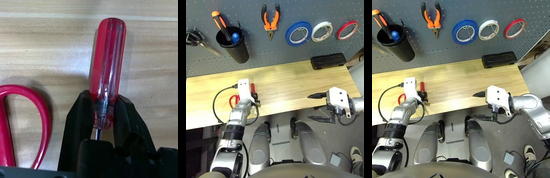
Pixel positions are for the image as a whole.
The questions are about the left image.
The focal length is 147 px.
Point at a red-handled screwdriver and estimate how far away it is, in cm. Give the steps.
Position in the image: (108, 67)
Opposite edges: (97, 128), (112, 18)
Apparent span = √((112 - 97)² + (128 - 18)²) = 111 px
Real span ≈ 7.8 cm
Depth = focal length · real span / apparent span = 147 · 7.8 / 111 = 10.3 cm
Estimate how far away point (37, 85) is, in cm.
11.4
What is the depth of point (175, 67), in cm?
11.9
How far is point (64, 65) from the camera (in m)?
0.115
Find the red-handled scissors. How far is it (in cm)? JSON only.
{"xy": [2, 128], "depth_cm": 11.1}
